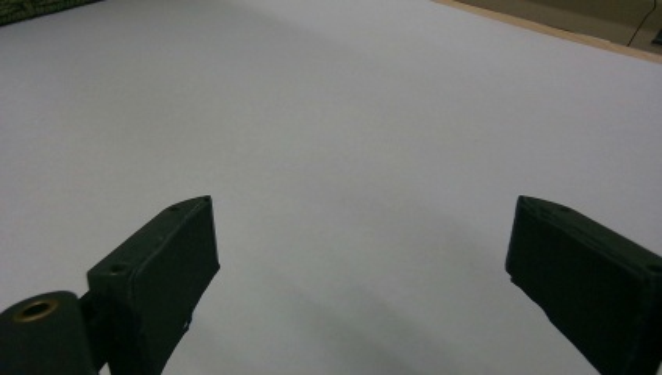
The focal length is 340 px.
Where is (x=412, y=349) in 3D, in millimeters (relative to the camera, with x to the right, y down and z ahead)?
(30, 60, 124)

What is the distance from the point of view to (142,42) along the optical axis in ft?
0.921

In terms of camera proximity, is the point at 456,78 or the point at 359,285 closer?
the point at 359,285

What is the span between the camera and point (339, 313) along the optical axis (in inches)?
5.21

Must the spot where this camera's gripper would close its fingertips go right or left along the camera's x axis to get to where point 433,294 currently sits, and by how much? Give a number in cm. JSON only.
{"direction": "right", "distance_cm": 3.4}

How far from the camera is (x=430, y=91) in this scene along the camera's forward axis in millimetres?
253

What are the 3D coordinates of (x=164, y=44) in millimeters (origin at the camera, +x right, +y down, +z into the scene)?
(-138, -118, 280)

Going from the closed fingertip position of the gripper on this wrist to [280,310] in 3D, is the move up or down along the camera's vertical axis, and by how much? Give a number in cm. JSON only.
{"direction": "down", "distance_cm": 4.1}

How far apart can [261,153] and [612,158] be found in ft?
0.708

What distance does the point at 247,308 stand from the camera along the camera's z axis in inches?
5.18

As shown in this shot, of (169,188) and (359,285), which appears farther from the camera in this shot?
(169,188)

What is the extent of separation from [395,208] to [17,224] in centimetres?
17.5

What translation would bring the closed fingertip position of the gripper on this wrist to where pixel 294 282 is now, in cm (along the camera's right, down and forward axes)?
(-2.4, 3.3, 2.8)

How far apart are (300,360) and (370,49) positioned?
0.258 m

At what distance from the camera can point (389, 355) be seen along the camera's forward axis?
0.401ft

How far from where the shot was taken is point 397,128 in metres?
0.218

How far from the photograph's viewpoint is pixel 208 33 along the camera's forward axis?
0.981 feet

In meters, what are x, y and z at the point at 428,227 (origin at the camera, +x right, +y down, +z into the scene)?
(0.048, 0.019, 0.164)

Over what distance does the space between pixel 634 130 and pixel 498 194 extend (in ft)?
0.449

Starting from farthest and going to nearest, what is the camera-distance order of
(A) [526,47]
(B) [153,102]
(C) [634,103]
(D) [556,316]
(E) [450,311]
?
(A) [526,47], (C) [634,103], (B) [153,102], (E) [450,311], (D) [556,316]

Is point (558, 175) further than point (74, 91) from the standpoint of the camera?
No

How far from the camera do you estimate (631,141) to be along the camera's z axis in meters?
0.223

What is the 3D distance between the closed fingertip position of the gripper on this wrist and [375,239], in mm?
50

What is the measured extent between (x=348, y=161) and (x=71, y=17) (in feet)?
0.998

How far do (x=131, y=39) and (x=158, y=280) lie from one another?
29.3 centimetres

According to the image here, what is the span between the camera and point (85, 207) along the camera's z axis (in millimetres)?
161

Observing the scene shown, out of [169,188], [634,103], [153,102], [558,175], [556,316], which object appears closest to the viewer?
[556,316]
